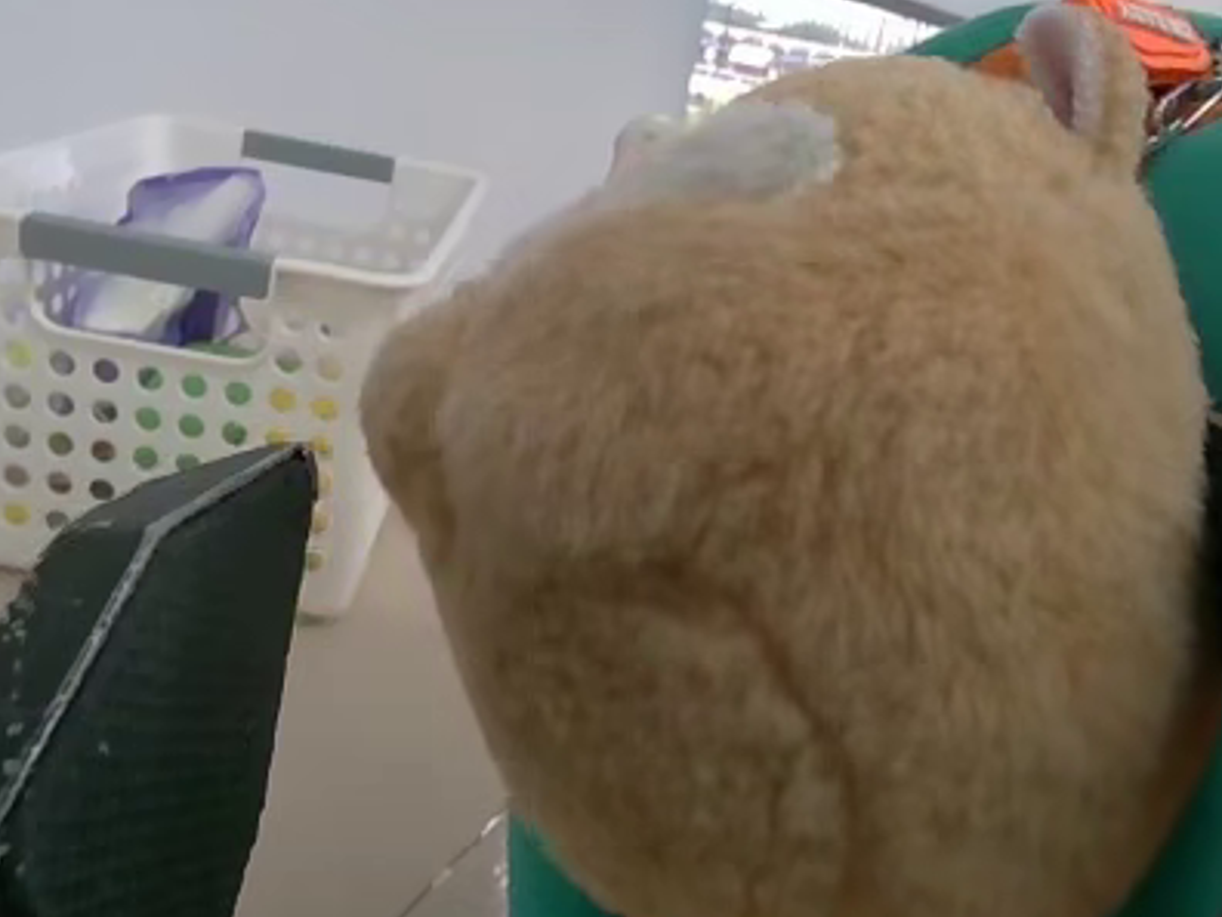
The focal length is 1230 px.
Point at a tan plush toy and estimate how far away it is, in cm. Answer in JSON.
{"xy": [797, 477], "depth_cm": 7.6}
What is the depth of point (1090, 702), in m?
0.082
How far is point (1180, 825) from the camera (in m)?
0.087
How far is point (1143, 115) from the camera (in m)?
0.106
